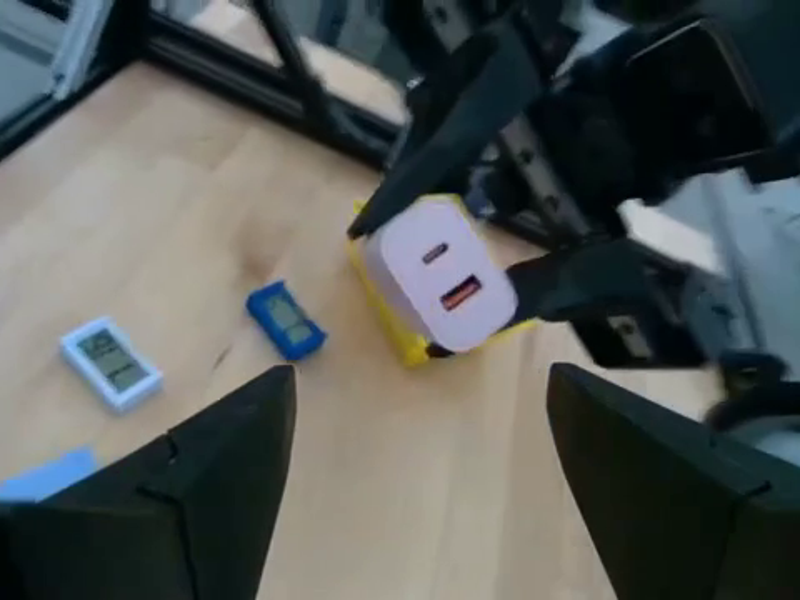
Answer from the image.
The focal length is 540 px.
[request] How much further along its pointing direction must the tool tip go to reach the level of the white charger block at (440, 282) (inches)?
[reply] 2.2 in
